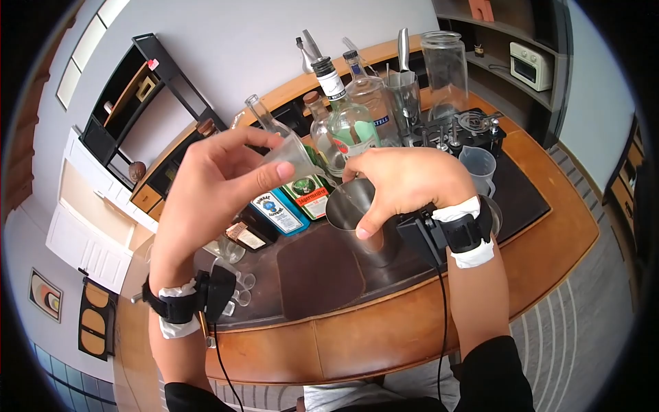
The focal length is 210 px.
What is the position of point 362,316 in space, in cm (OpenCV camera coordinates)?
(5.8, 17.8, 33.2)

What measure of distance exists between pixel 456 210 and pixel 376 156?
9.3 cm

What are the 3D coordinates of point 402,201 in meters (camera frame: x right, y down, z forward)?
(0.067, -0.010, 0.183)

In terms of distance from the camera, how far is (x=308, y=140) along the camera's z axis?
488 mm

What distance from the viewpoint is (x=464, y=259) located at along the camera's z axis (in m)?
0.17

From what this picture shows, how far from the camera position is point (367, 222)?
0.734 ft

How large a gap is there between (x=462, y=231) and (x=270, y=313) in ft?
1.31

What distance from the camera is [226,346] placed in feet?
1.28

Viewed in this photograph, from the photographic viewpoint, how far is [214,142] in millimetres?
145

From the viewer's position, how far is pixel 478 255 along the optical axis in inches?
6.24

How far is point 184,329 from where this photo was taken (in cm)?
15.0

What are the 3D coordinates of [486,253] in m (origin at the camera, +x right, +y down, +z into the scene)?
(0.147, 0.037, 0.153)

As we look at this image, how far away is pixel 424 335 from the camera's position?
10.66 inches

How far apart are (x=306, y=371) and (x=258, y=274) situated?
25.7cm

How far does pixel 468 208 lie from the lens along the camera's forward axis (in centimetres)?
14.8
